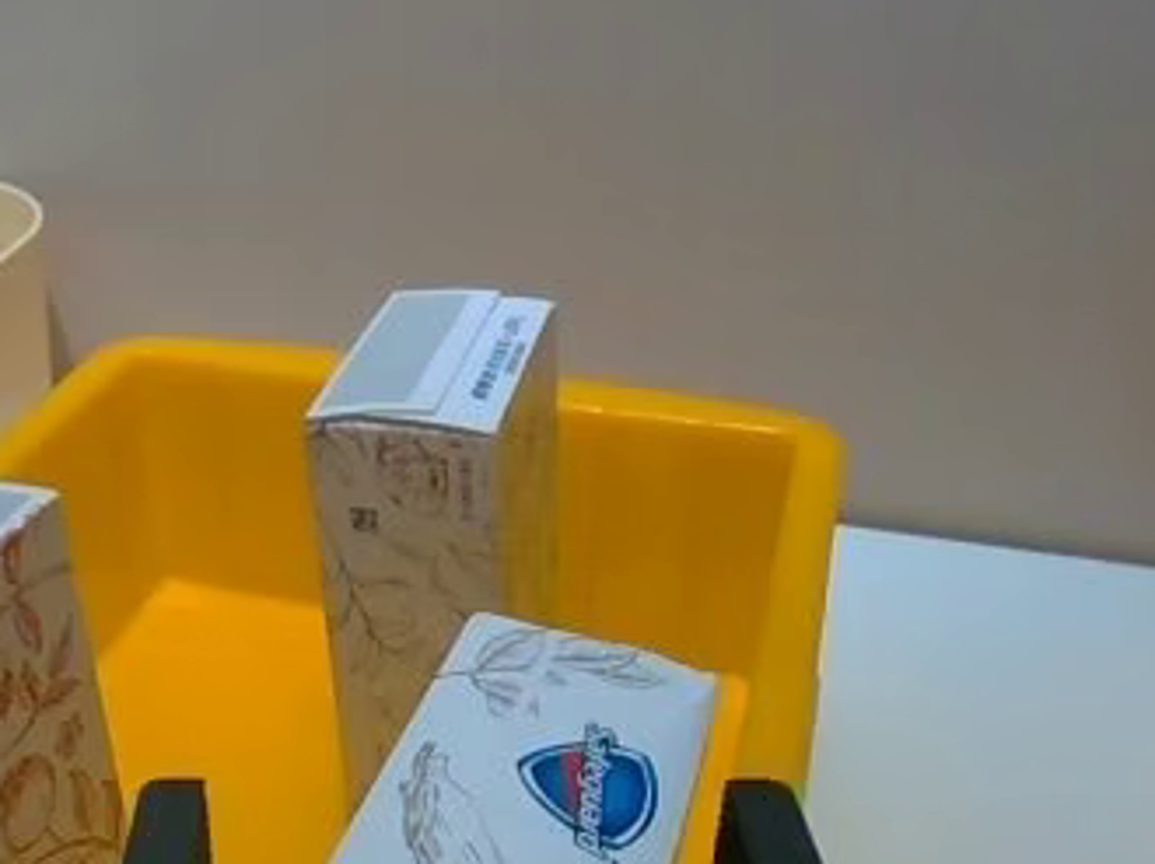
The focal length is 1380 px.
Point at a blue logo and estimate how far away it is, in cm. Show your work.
Location: (593, 785)
Opposite edges: (561, 745), (639, 830)
Span in pixels = sqrt((639 - 561)**2 + (830 - 745)**2) = 115 px
Real span ~ 1.4 cm
Depth = focal length * real span / span in pixels = 1380 * 1.4 / 115 = 16.8 cm
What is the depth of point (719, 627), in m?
0.31
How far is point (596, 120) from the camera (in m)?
0.37
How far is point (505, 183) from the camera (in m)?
0.39
